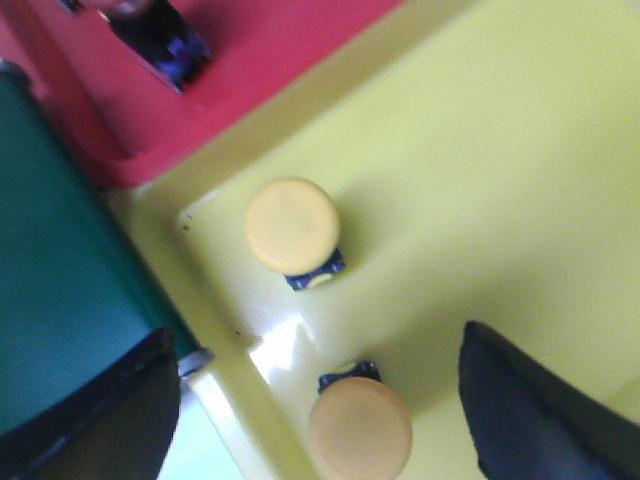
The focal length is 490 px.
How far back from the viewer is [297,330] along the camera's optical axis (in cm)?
26.0

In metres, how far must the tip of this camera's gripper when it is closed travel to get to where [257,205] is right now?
0.09

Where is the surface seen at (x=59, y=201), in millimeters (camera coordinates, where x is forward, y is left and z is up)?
(208, 108, 11)

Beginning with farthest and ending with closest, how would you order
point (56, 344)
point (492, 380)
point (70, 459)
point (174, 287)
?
1. point (174, 287)
2. point (56, 344)
3. point (492, 380)
4. point (70, 459)

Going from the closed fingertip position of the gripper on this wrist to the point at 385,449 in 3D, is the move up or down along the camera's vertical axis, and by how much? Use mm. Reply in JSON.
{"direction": "down", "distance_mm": 47}

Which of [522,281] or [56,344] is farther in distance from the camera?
[522,281]

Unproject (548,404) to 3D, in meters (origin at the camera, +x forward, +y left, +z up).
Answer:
(0.078, -0.037, -0.028)

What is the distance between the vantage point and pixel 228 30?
0.29m

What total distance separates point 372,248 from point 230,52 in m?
0.14

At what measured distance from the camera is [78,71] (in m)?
0.29

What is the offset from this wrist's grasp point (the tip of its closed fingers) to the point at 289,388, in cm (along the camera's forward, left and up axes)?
(13.9, 1.7, -5.1)

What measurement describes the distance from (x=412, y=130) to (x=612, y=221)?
11.3 cm

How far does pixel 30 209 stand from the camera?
208 millimetres

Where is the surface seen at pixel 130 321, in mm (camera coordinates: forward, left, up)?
(199, 75, -37)

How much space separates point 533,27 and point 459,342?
0.586ft

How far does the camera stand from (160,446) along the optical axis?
0.330 ft

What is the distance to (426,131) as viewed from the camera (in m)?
0.27

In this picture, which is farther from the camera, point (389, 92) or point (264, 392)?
point (389, 92)

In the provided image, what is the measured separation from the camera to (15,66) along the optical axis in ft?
0.74

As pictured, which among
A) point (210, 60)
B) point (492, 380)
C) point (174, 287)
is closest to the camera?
point (492, 380)

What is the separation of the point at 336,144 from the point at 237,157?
55mm

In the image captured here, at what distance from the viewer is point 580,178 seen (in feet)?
0.86

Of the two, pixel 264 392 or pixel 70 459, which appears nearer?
pixel 70 459

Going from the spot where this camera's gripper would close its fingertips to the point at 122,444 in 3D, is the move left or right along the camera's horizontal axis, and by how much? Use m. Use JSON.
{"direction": "left", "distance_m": 0.036}

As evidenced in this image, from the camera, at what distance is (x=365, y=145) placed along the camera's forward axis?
0.27 metres

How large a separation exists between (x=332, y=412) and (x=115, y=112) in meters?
0.21

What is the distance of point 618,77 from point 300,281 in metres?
0.21
